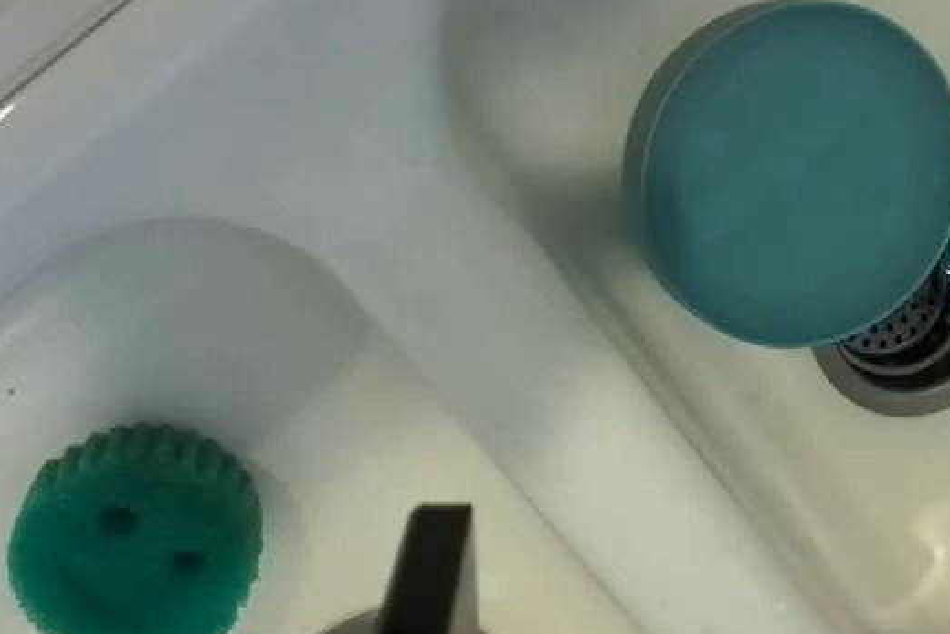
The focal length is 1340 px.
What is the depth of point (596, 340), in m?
0.429
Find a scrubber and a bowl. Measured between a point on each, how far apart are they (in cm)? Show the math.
Scrubber: pixel (136, 550), depth ≈ 54.8 cm
Bowl: pixel (802, 174), depth ≈ 57.4 cm
Offset across the image ≈ 31.9 cm
Depth offset = 57.4 - 54.8 = 2.6 cm
Distance = sqrt(offset across the image^2 + depth offset^2) = sqrt(31.9^2 + 2.6^2) = 32.0 cm
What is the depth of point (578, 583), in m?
0.636
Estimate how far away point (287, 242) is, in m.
0.393
